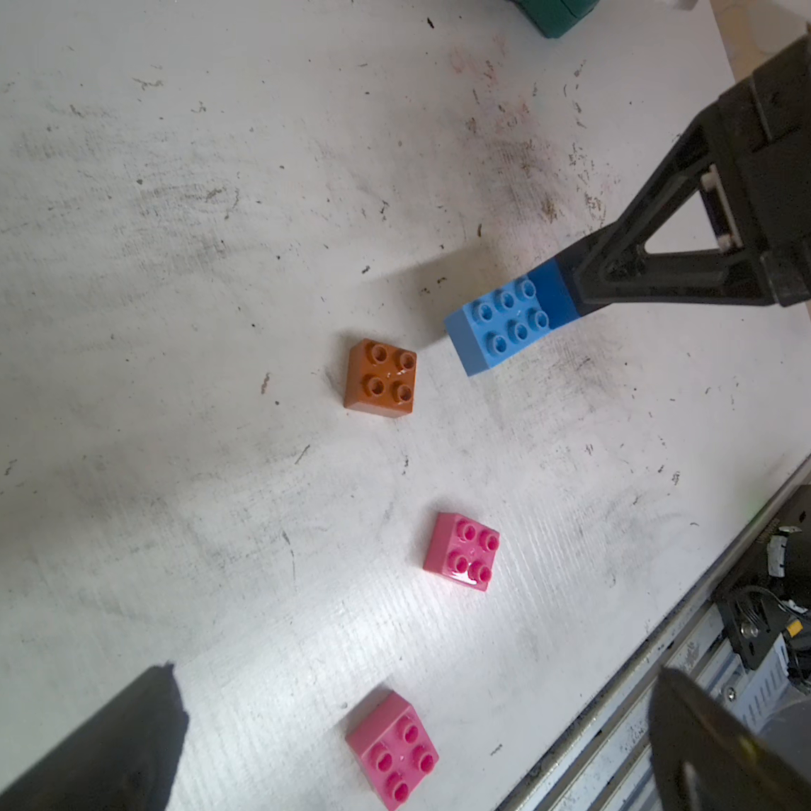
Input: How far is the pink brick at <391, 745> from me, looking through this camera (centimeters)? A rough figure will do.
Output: ~22 cm
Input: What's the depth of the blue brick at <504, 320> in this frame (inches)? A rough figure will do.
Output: ~10 in
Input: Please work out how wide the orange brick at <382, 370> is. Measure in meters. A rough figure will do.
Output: ~0.04 m
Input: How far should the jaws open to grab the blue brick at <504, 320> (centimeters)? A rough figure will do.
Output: ~3 cm
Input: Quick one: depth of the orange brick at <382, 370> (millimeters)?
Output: ~243 mm
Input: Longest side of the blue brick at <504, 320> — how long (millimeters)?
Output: ~66 mm
